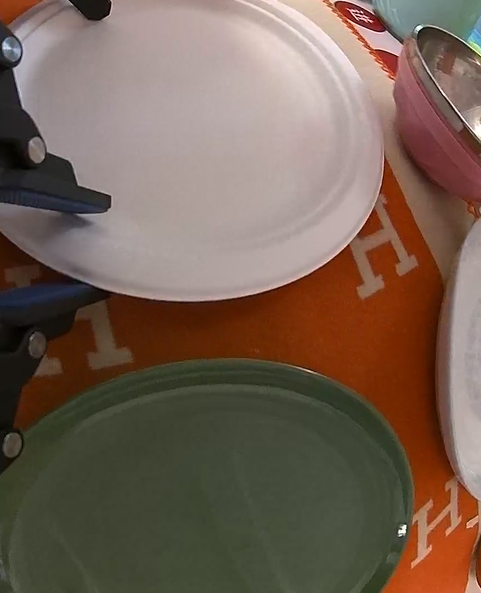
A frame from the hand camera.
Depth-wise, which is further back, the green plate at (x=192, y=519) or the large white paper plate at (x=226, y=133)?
the large white paper plate

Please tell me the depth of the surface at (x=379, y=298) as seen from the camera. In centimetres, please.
15.6 cm

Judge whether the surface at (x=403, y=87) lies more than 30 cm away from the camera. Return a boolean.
false

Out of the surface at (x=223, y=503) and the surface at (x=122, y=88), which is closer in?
the surface at (x=223, y=503)

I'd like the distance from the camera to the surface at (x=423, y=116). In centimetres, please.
14.1 cm

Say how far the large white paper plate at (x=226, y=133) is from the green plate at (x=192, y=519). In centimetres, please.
17.1 cm

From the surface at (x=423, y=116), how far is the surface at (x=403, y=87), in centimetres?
2.4 cm

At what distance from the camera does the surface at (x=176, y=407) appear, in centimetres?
11.3 cm

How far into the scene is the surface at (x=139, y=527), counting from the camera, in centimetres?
10.3 cm

